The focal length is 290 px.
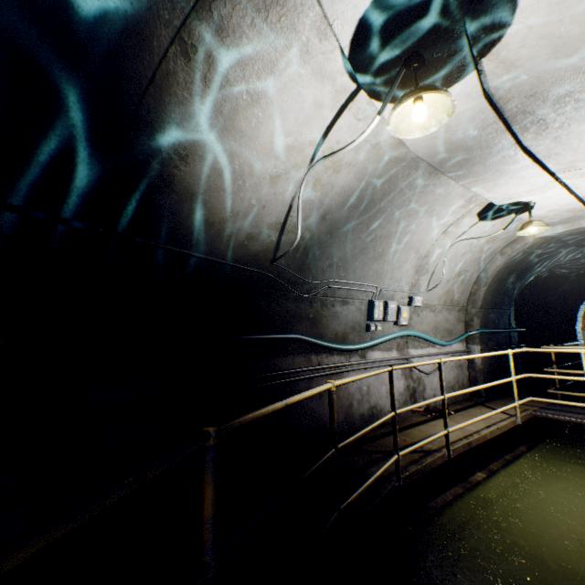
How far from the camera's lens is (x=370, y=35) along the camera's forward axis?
210cm

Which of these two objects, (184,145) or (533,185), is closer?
(184,145)

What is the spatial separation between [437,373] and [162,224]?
21.3ft

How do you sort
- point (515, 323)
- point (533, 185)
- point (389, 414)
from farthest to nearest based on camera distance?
1. point (515, 323)
2. point (533, 185)
3. point (389, 414)

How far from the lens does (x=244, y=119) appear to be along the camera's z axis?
2496 millimetres

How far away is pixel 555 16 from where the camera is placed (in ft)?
6.39

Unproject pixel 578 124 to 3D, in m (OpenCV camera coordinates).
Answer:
(2.95, -1.73, 3.02)

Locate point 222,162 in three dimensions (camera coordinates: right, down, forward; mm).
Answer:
(-634, -1180, 2650)

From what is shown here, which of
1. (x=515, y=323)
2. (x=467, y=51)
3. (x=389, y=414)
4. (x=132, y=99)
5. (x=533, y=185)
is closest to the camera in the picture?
(x=132, y=99)

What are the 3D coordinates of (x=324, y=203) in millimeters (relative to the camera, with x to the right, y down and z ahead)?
(415, -1172, 3848)

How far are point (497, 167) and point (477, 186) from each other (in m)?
0.48

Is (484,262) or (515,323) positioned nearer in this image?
(484,262)

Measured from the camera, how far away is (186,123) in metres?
2.25

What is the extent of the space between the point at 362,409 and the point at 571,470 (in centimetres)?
419

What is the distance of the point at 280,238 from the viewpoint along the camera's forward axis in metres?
3.71

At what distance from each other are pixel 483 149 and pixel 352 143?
1874 millimetres

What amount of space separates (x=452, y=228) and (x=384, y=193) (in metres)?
2.18

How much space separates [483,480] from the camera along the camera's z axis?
15.4ft

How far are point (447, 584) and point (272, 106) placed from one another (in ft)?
16.5

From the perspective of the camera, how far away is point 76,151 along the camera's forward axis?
1.83m

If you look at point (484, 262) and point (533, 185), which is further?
point (484, 262)

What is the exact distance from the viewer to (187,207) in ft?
8.66

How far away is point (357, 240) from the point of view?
473 cm
